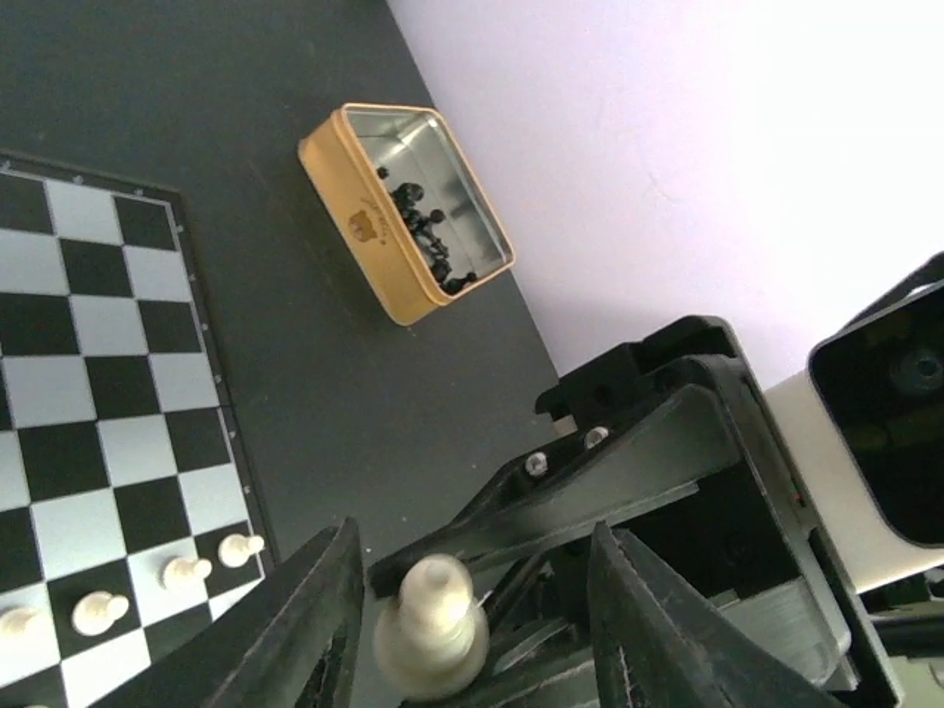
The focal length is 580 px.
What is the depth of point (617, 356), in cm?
16.8
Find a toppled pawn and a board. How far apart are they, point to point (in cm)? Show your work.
Toppled pawn: at (99, 608), depth: about 23.7 cm
Board: at (126, 478), depth: about 26.8 cm
Gap across the image: about 4.8 cm
Depth gap = 26.8 - 23.7 = 3.1 cm
Distance = sqrt(gap across the image^2 + depth gap^2) = sqrt(4.8^2 + 3.1^2) = 5.7 cm
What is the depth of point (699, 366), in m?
0.136
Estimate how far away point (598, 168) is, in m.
0.715
